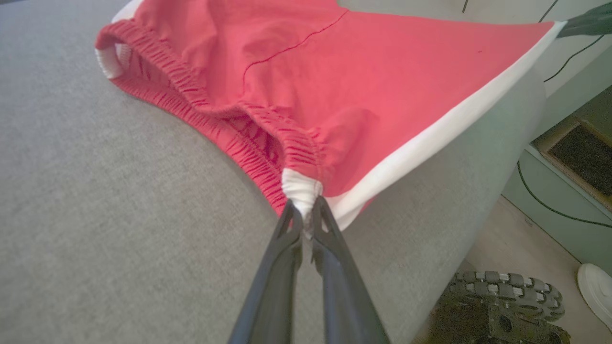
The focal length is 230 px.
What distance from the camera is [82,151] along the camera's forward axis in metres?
0.136

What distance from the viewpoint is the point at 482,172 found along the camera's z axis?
24.5 centimetres

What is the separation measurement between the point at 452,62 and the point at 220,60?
18.9 centimetres

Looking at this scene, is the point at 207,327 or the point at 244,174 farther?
the point at 244,174

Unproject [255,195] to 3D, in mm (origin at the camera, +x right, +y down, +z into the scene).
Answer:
(-33, 9, 152)

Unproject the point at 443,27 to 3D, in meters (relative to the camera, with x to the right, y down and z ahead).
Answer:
(0.134, -0.150, 0.220)

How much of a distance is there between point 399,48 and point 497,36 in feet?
0.286

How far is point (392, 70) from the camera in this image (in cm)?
20.5

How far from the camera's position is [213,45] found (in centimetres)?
17.4

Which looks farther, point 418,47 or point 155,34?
point 418,47

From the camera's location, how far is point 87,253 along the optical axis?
0.115 m

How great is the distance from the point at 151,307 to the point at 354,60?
9.34 inches

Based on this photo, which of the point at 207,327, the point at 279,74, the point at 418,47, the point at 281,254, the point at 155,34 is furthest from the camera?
the point at 418,47

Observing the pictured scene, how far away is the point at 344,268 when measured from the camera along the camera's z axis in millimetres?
70

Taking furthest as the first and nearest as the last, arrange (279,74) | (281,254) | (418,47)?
(418,47)
(279,74)
(281,254)

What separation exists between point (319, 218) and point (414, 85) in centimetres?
15.9

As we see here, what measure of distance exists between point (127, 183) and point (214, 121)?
65 millimetres

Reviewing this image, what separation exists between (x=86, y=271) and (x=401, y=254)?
19.1cm

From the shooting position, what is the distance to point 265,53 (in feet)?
0.623

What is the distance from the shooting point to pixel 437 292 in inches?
6.91

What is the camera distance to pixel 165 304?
4.55 inches

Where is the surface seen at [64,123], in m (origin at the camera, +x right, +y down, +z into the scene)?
(-0.155, -0.038, 0.142)
